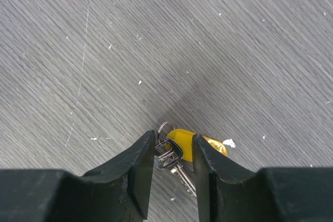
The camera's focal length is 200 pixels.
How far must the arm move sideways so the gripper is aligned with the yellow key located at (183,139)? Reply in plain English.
Something like 0.008 m to the right.

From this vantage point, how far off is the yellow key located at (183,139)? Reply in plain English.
Looks like 0.151 m.

